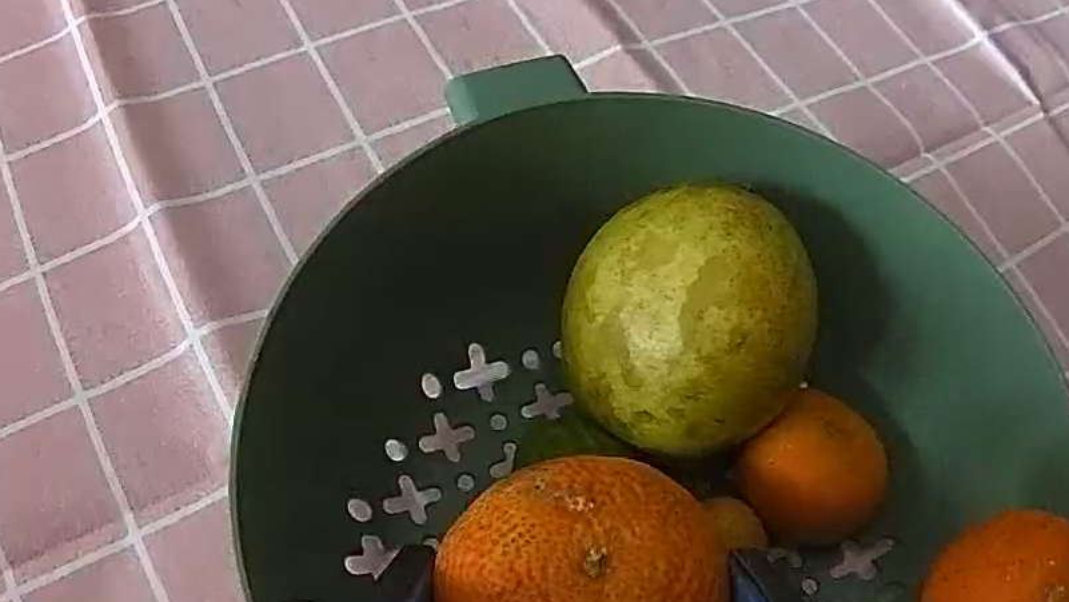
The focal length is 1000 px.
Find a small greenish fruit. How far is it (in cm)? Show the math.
Location: (693, 290)
Edges: (689, 184), (689, 455)
Span in pixels = 455 - 184 = 271 px
Actual span ≈ 6.5 cm
Depth = focal length × actual span / span in pixels = 1000 × 6.5 / 271 = 24.0 cm
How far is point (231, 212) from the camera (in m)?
0.291
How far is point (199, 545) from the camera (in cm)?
24.3
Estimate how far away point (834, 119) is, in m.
0.363
